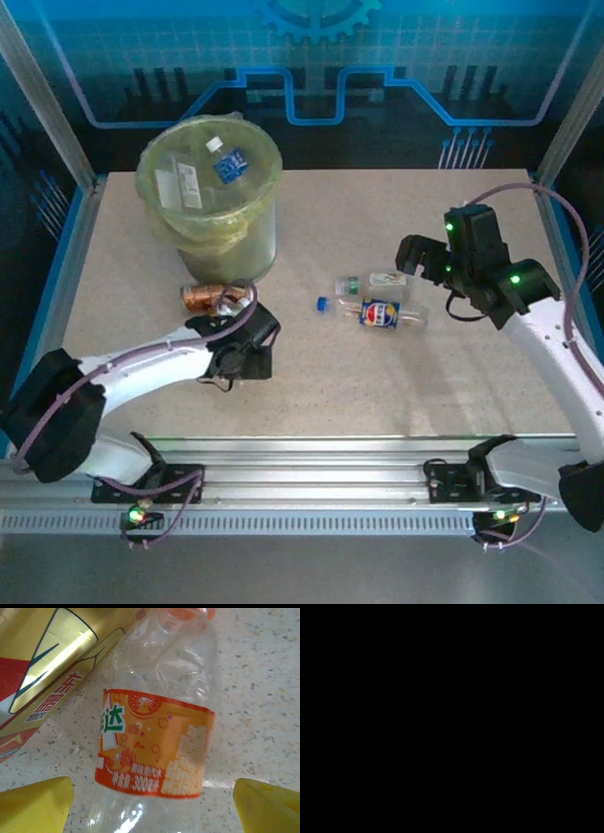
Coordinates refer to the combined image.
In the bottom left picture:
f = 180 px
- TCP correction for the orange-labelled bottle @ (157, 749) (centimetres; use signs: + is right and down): 0.2, -3.0
